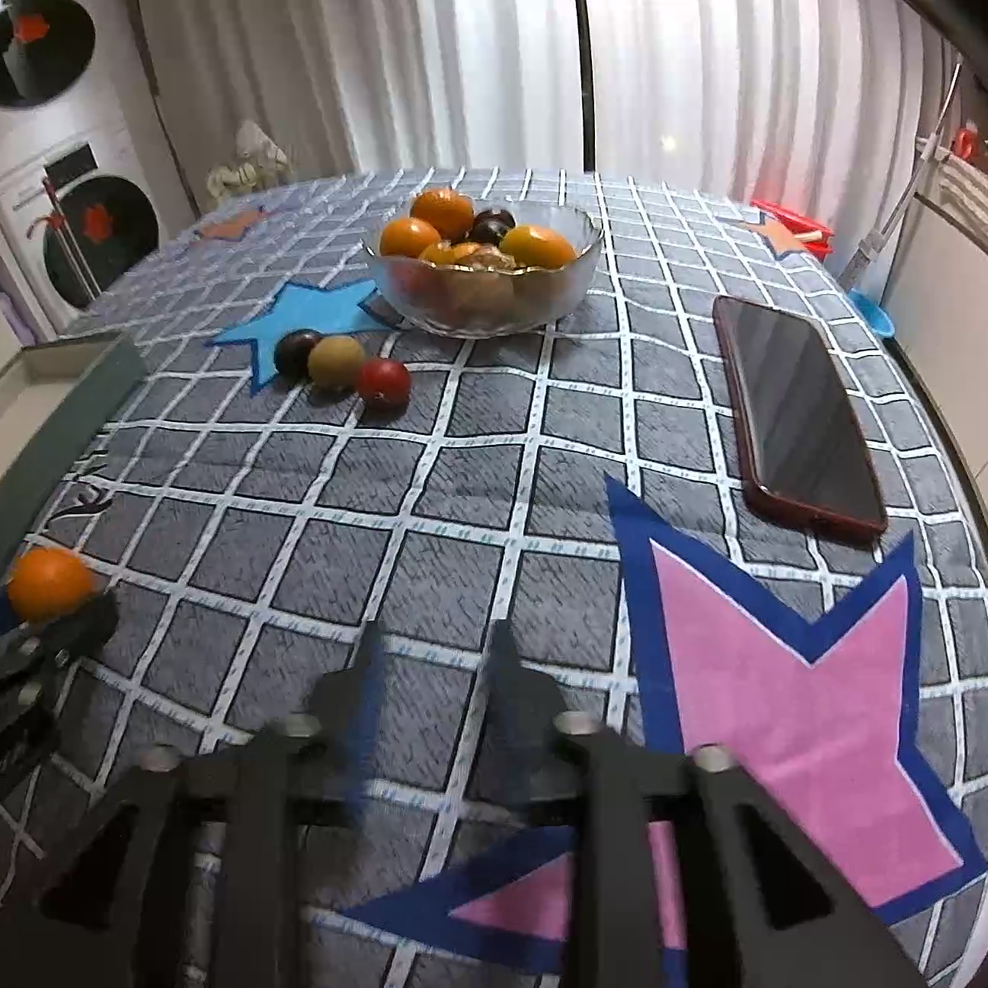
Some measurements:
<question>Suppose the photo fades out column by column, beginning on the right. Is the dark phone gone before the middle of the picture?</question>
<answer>yes</answer>
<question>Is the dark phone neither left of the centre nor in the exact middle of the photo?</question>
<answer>yes</answer>
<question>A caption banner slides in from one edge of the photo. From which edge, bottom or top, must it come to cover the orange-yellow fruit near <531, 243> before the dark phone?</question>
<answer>top</answer>
